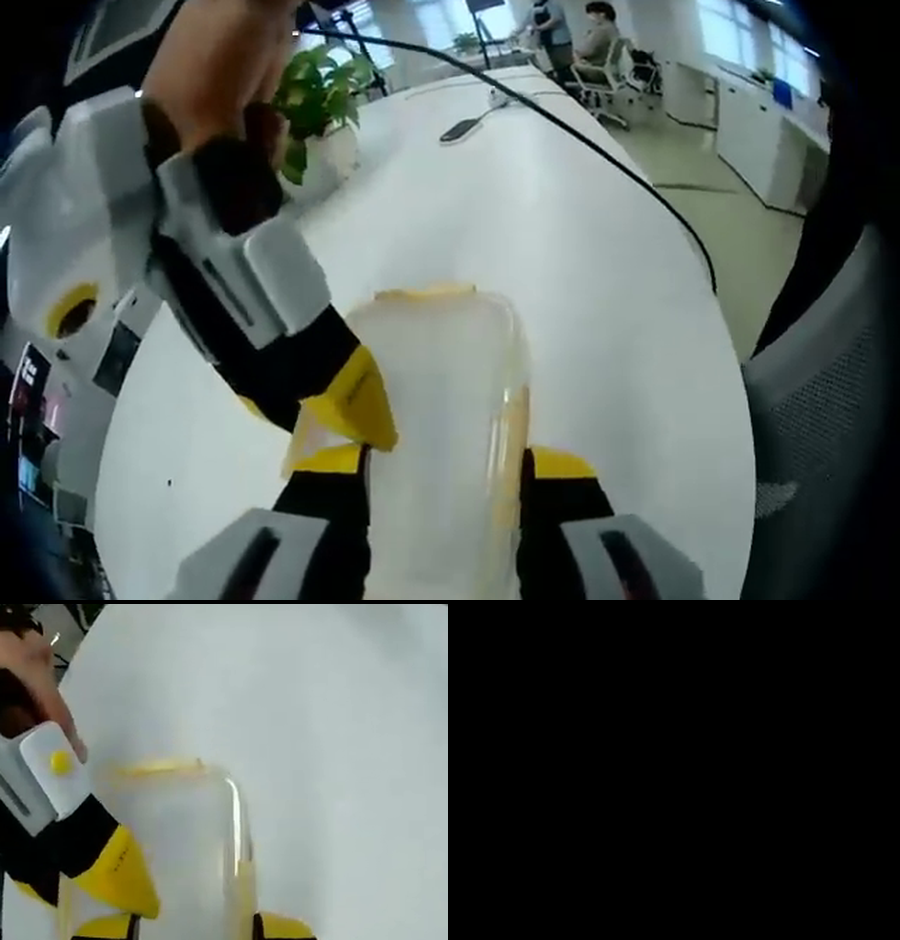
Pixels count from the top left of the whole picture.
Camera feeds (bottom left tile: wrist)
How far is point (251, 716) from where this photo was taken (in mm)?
245

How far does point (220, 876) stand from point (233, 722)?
14.1cm

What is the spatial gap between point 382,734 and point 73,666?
0.459m

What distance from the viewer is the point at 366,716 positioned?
231mm

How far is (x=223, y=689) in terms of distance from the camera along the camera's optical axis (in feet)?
0.874

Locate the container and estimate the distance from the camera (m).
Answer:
(177,908), 0.174 m

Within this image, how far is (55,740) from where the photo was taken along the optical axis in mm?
70

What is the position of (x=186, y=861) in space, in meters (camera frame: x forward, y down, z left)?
(0.191, 0.071, 0.029)

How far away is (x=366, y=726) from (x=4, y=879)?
0.471 metres

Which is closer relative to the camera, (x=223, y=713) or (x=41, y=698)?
(x=41, y=698)

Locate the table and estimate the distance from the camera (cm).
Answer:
(369, 730), 22.3 cm

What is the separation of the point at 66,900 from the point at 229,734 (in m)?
0.227

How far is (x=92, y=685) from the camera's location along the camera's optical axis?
1.036 ft

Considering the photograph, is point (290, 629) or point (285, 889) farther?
point (290, 629)

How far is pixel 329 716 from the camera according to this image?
0.235 m

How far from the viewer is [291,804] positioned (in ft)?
0.659

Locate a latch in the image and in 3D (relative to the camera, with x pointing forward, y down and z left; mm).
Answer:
(246, 873), at (181, 76, -18)

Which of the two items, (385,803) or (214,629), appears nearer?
(385,803)

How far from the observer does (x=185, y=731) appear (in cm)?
24.7

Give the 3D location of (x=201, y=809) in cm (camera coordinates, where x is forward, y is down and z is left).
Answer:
(20.9, 3.1, 1.8)
